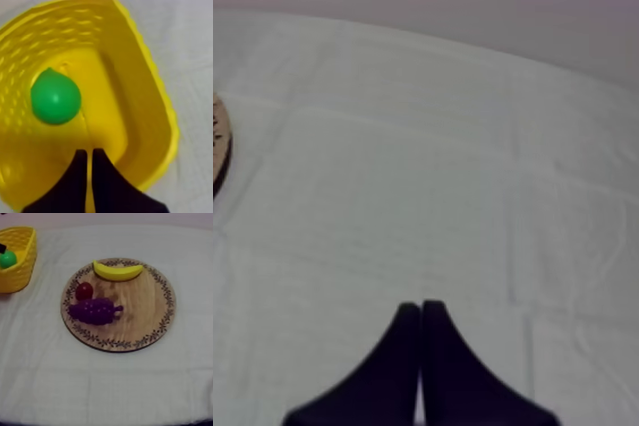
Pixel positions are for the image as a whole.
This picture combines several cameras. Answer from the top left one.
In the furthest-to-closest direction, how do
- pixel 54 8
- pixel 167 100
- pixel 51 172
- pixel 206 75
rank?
pixel 206 75 → pixel 51 172 → pixel 54 8 → pixel 167 100

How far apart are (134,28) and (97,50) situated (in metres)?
0.125

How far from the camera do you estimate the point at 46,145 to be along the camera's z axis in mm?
308

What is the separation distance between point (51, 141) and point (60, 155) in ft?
0.078

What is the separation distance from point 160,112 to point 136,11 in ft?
0.708

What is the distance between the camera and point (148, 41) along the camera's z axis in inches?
13.17

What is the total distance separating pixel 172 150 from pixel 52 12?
0.201 metres

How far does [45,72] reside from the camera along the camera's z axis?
0.961 ft

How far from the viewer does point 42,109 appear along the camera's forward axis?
278 millimetres

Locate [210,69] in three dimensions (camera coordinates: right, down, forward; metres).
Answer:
(0.163, -0.057, 0.314)

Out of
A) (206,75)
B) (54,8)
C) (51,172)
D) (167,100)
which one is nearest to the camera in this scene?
(167,100)

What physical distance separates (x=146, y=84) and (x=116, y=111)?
0.343 ft

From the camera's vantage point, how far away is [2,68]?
0.880 feet

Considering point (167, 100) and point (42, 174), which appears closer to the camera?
point (167, 100)

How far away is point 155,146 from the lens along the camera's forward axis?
0.228 metres

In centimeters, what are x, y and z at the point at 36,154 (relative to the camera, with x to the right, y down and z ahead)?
(-9.3, 6.5, 28.5)

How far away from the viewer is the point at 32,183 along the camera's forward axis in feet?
0.769

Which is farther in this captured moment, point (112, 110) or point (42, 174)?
point (112, 110)

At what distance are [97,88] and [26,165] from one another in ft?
0.496

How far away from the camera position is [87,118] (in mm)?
322

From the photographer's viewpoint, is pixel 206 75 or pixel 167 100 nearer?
pixel 167 100

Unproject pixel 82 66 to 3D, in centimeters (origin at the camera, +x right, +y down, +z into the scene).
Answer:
(-3.5, -6.0, 33.2)

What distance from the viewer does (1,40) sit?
24.1 cm
